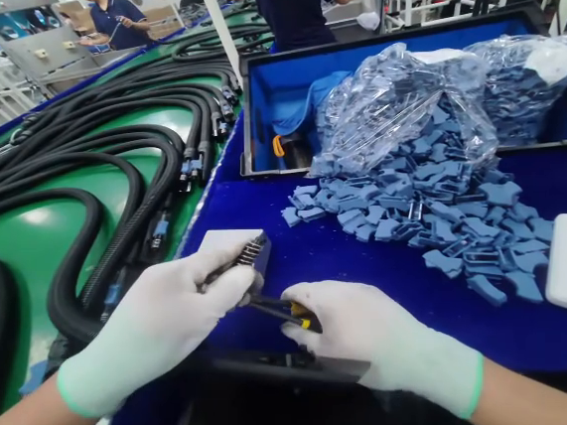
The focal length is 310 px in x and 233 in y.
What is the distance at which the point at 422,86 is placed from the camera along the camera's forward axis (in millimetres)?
463

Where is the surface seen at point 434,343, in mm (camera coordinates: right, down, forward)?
(121, 138, 269)

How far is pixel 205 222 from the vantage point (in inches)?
22.92

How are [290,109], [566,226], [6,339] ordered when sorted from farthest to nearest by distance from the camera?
1. [290,109]
2. [6,339]
3. [566,226]

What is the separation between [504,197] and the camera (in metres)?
0.420

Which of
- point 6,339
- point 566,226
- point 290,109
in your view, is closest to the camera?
point 566,226

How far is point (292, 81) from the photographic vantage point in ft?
2.537

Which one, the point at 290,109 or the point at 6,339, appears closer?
the point at 6,339

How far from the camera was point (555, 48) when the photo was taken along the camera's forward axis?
46.1cm

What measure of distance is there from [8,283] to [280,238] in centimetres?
56.4

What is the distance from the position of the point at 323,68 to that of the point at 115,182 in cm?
67.3

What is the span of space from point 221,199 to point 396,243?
0.335m

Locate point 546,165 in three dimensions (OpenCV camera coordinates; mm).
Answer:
(474, -112, 550)

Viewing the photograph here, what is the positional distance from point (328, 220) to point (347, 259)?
9.2 centimetres

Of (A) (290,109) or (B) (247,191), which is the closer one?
(B) (247,191)

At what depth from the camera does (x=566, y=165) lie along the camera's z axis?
52.8 centimetres

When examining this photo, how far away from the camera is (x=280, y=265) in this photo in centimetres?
45.9

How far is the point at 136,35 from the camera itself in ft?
9.547

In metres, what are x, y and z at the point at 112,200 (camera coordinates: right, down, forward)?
(-0.424, -0.042, 0.775)

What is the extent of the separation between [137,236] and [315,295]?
42.6cm

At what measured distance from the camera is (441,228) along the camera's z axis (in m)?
0.403

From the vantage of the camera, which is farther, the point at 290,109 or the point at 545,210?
the point at 290,109

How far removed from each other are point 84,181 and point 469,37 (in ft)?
3.524
